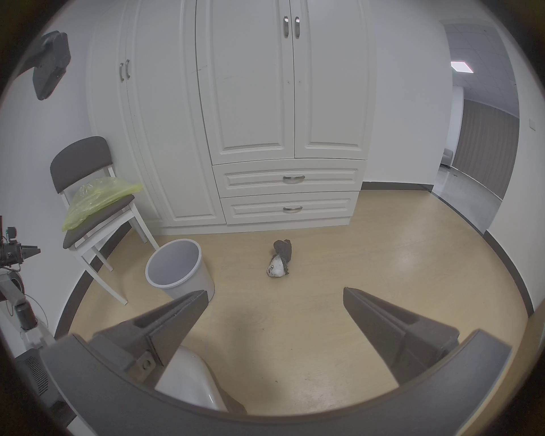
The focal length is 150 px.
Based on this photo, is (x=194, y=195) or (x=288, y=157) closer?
(x=288, y=157)

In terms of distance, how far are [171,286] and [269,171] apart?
0.619 metres

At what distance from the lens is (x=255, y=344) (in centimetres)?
42.4

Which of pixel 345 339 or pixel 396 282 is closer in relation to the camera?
pixel 345 339

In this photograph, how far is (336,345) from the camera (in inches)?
15.75

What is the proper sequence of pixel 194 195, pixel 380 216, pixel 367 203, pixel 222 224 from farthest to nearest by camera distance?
pixel 367 203, pixel 380 216, pixel 222 224, pixel 194 195

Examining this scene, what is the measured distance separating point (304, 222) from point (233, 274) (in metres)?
0.513

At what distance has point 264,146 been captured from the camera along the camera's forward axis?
0.626 meters

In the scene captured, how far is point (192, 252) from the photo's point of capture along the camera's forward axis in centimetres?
56.6

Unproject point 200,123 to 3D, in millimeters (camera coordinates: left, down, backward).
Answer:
(316, -419, -538)

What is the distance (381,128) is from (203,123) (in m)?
1.458

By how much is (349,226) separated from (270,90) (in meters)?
0.908

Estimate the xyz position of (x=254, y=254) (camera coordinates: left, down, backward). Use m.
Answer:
(0.099, 0.193, -0.787)

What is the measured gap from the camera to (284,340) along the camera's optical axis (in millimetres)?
436

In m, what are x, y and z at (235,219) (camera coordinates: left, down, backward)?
(0.221, 0.006, -0.863)

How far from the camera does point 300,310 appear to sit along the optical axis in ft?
1.732

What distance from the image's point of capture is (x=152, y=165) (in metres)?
0.619

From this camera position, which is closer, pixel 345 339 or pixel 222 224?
pixel 345 339

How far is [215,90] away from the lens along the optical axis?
46.1 cm

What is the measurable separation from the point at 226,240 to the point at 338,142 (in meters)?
0.822

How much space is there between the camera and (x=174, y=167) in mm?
644

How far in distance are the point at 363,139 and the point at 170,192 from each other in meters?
1.074

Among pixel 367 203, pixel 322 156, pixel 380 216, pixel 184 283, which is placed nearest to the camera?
pixel 184 283
